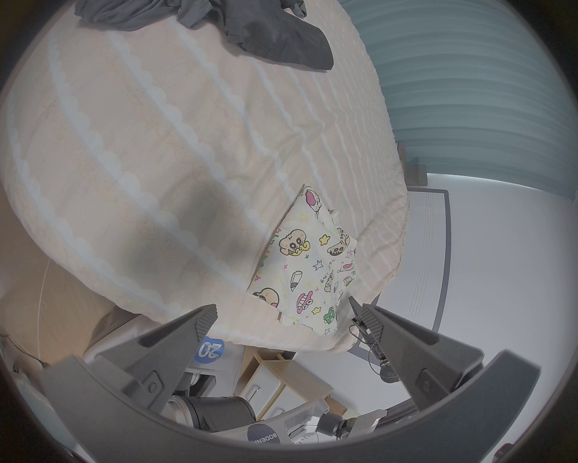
What distance is there between the point at (x=339, y=127) and the point at (x=204, y=185) (centimetres)?
35 cm
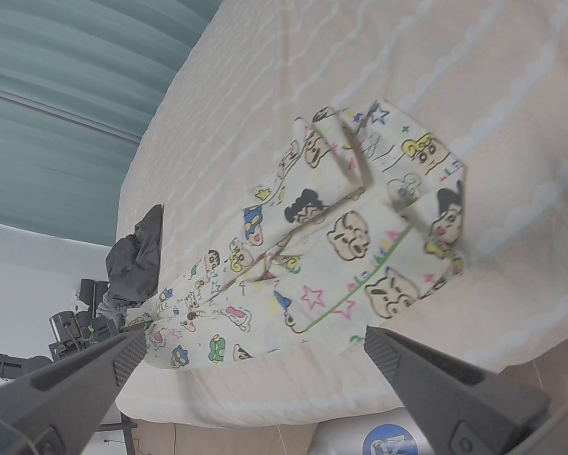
What distance is there between the point at (x=279, y=410) and the point at (x=160, y=136) (centimetres)?
108 cm
